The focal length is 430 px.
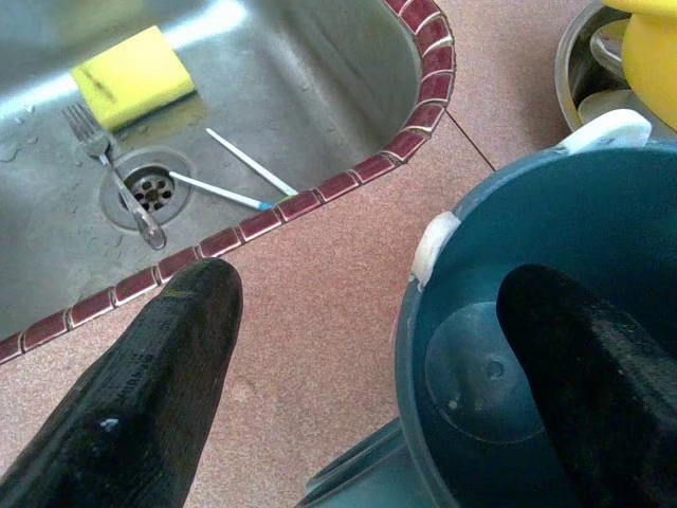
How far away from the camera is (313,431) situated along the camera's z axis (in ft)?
0.50

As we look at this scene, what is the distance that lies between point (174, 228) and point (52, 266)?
103 mm

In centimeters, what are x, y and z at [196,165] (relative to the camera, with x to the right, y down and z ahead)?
(-13.1, -7.7, 38.6)

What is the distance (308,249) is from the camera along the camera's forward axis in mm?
177

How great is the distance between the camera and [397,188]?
7.40 inches

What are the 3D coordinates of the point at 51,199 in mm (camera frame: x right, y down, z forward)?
(-258, -46, 376)

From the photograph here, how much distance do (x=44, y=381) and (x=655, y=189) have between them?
0.661 feet

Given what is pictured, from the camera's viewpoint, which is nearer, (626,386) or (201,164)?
(626,386)

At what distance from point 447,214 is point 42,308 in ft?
1.21

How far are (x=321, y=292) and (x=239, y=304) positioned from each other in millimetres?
72

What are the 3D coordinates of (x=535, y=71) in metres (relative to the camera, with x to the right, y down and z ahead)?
(0.097, -0.090, 0.212)

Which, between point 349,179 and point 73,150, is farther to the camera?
point 73,150

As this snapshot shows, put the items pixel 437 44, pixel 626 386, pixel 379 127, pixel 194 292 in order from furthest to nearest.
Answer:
pixel 379 127 → pixel 437 44 → pixel 194 292 → pixel 626 386

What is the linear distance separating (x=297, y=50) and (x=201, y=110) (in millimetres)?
108

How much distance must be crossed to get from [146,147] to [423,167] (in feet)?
0.99

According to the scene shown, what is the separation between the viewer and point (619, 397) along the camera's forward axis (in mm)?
61

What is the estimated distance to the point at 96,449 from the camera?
5.1 centimetres

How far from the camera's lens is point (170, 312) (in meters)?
0.07

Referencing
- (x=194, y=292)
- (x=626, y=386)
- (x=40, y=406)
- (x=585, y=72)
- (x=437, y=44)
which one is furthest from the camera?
(x=437, y=44)

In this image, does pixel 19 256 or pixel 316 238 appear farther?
pixel 19 256

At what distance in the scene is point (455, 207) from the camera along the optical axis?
80mm

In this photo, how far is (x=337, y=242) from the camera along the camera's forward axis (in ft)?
0.58

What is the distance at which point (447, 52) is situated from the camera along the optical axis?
22.0 centimetres
